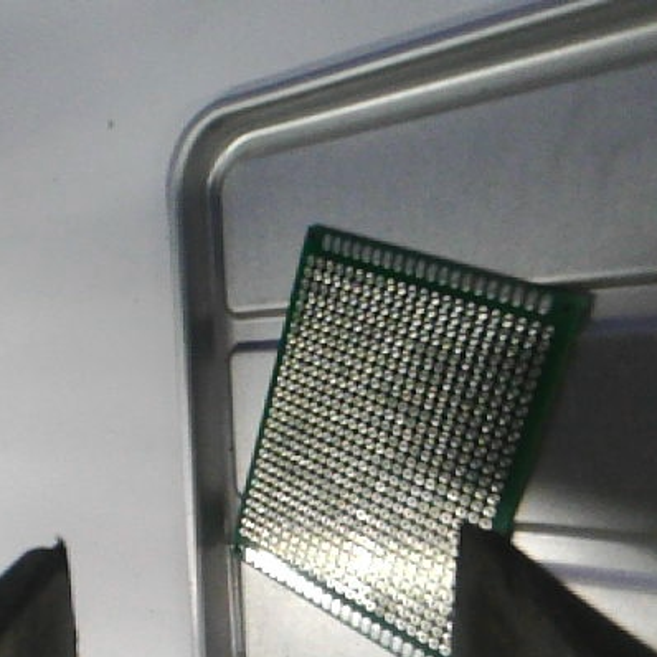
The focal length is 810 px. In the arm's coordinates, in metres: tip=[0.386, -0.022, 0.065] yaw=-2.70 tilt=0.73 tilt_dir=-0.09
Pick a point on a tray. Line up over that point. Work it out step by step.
Tray: pixel (583, 144)
Spot straight below the gripper: (442, 531)
Error right in the image ≈ 0.028 m
Error up in the image ≈ 0.071 m
Image right, in the arm's axes = (cos(yaw), sin(yaw)) = (cos(-2.70), sin(-2.70)) = (-0.904, -0.427)
Image up, in the arm's axes = (-sin(yaw), cos(yaw)) = (0.427, -0.904)
Move = error right * image right + error up * image up = 0.028 * (-0.904, -0.427) + 0.071 * (0.427, -0.904) = (0.005, -0.076) m
New position = tip + move = (0.386, -0.022) + (0.005, -0.076) = (0.391, -0.098) m
Distance to move = sqrt(0.005^2 + (-0.076)^2) = 0.076 m
Already lined up (within 0.02 m)? 0.076 >= 0.02, so no
